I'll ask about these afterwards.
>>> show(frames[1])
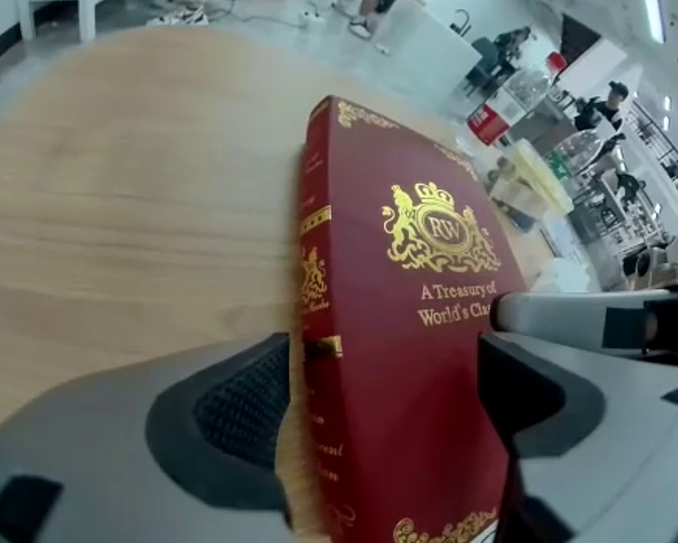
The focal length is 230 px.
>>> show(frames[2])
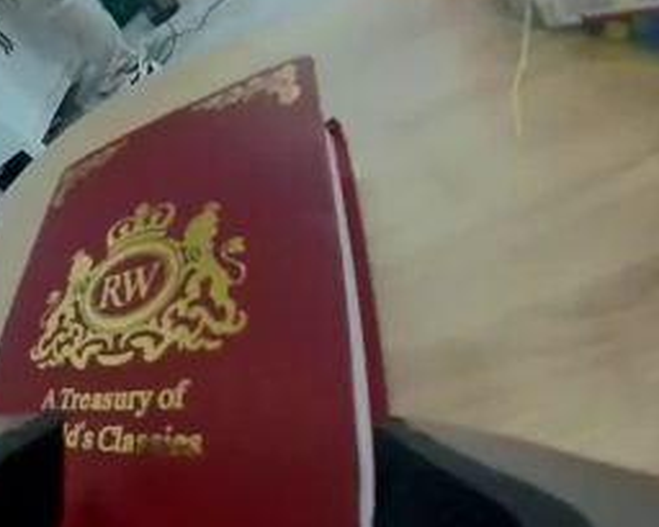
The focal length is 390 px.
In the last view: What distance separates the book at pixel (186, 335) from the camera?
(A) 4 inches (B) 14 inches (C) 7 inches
A
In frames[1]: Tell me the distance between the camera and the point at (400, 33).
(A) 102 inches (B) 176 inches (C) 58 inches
C
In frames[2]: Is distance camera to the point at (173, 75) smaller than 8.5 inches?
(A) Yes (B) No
B
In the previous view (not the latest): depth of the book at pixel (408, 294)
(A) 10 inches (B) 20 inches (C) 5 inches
C
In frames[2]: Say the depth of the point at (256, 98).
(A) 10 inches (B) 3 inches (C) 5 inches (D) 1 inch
C
